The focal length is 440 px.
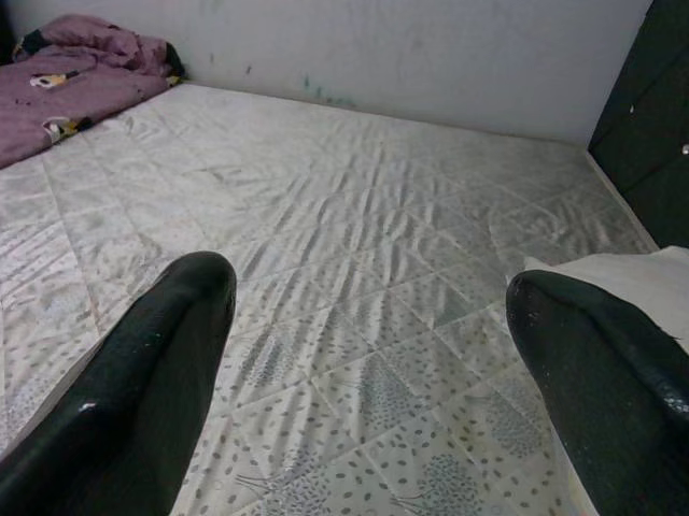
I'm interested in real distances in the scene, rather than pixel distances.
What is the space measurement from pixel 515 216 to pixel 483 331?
373 mm

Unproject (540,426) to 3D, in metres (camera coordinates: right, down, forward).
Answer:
(0.228, 0.197, 0.511)

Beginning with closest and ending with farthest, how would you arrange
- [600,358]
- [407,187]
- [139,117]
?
1. [600,358]
2. [407,187]
3. [139,117]

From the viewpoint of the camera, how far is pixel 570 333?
0.260ft

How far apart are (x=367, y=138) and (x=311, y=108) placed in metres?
0.264

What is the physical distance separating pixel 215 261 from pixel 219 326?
0.014 meters

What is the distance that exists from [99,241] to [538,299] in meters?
0.757

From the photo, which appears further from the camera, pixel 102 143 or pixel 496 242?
pixel 102 143

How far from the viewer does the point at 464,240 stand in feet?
2.680

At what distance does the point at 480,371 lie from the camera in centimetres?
57.0

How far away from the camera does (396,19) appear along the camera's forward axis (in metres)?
1.206

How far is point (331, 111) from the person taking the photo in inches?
51.89

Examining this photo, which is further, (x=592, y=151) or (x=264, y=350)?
(x=592, y=151)

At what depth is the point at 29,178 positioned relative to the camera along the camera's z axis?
0.848m

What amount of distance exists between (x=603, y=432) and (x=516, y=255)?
2.541ft

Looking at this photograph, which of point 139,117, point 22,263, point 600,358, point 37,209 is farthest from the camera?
point 139,117

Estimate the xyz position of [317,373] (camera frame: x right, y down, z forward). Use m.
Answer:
(-0.035, 0.140, 0.535)

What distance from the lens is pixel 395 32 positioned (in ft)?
4.013

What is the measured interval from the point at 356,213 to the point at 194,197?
31.4cm

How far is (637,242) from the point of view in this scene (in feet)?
2.874

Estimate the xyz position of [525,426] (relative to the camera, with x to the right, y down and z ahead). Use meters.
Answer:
(0.210, 0.196, 0.510)

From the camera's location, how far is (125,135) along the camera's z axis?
1.040 meters

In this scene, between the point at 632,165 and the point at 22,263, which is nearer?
the point at 22,263
